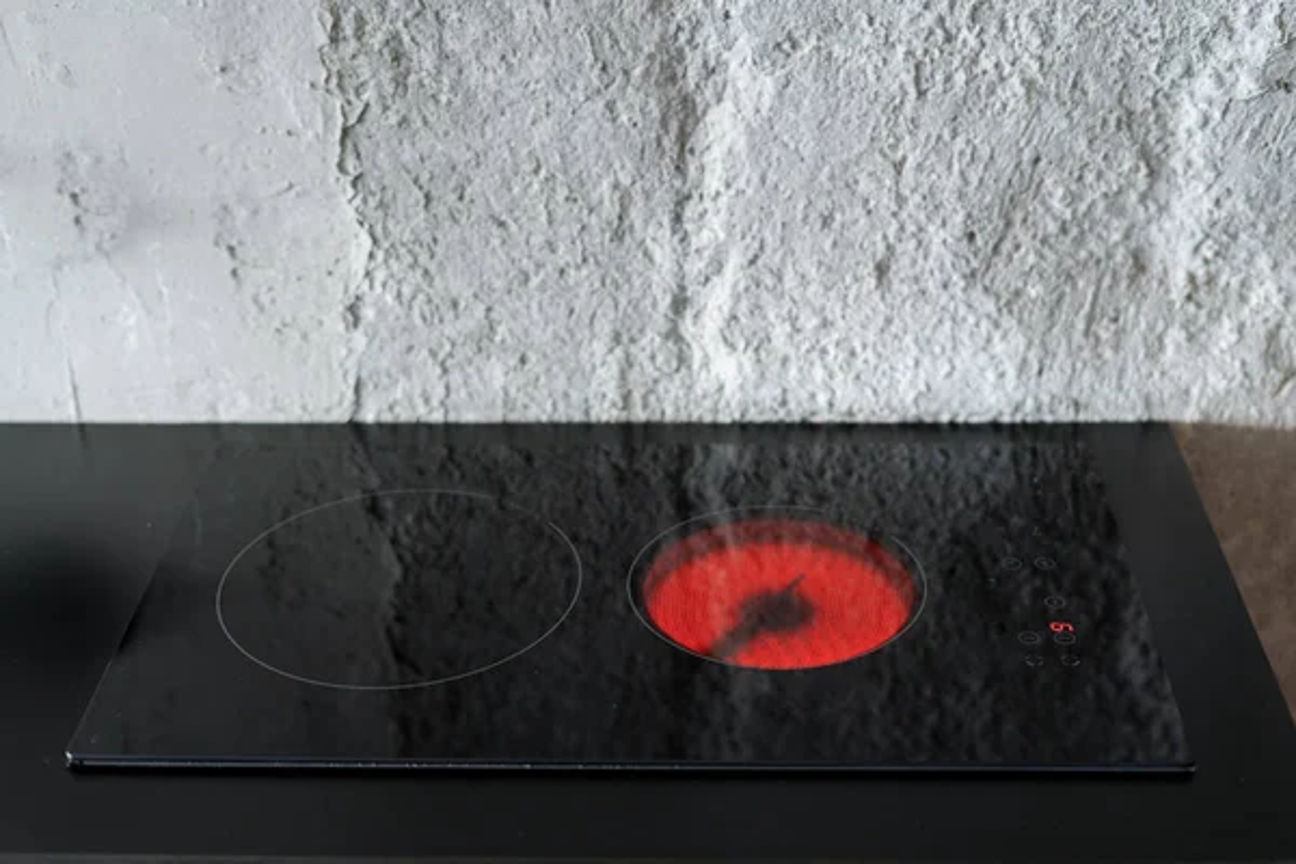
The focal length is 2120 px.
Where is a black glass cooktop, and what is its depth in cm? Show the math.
Location: (640, 610)
Edges: (130, 627), (1141, 610)
Size in the image = sqrt((1141 - 130)**2 + (627 - 610)**2) = 1011 px
True size ~ 50.9 cm
Distance = focal length * true size / size in the image = 2120 * 50.9 / 1011 = 106.7 cm
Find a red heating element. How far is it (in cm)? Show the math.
Location: (778, 592)
Edges: (640, 590), (916, 597)
Size in the image = sqrt((916 - 640)**2 + (597 - 590)**2) = 276 px
True size ~ 14.1 cm
Distance = focal length * true size / size in the image = 2120 * 14.1 / 276 = 108.3 cm
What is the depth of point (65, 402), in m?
1.251
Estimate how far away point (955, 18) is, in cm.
111.6
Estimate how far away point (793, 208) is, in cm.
116.6
